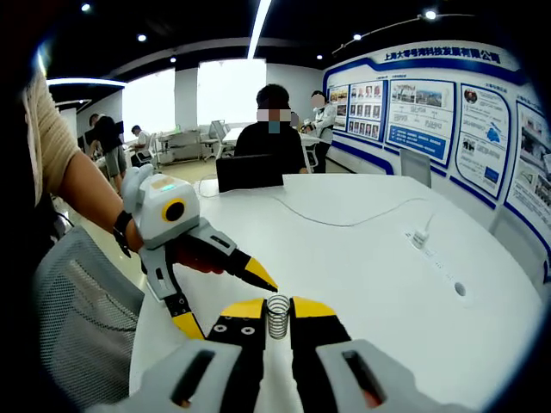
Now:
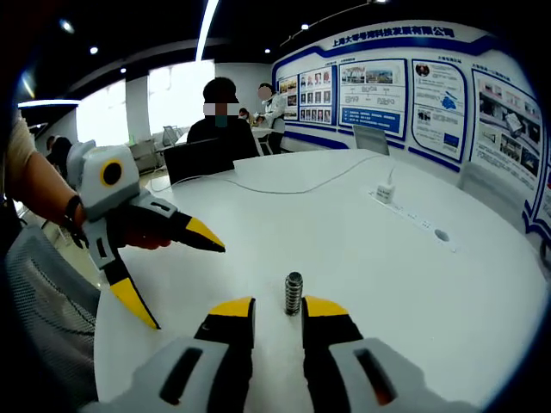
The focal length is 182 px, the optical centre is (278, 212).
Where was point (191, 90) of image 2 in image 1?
[241, 87]
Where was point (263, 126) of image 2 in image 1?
[311, 134]
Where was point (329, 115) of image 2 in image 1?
[377, 131]
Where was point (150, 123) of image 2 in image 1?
[197, 114]
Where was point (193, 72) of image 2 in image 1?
[244, 69]
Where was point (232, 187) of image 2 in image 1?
[279, 207]
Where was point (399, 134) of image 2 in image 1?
[443, 161]
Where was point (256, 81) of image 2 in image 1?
[307, 86]
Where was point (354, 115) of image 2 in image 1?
[401, 135]
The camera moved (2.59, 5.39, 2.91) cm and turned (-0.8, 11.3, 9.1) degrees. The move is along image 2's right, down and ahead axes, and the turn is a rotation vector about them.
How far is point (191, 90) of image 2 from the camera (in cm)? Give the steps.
Same point in image 1: (241, 87)
Lens distortion: too large to triangulate
Depth: about 328.1 cm
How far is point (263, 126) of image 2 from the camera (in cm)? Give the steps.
Same point in image 1: (311, 134)
Lens distortion: too large to triangulate
Depth: about 239.6 cm
